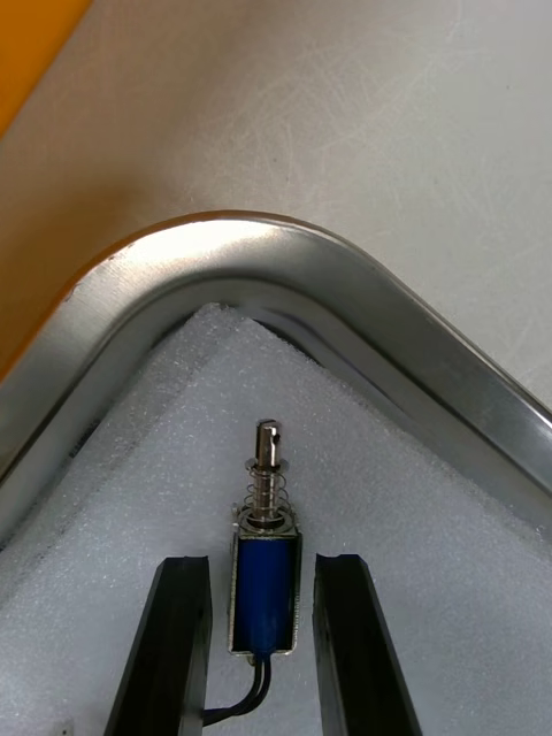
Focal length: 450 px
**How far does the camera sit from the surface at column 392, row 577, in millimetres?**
116 mm.

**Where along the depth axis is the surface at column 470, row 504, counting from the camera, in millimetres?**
114 mm.

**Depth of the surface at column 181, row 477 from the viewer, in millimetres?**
110 mm.

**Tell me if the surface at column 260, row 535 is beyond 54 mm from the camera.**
Yes.

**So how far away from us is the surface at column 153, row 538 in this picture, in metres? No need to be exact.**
0.11 m.

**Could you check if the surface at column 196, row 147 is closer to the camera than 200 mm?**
Yes.

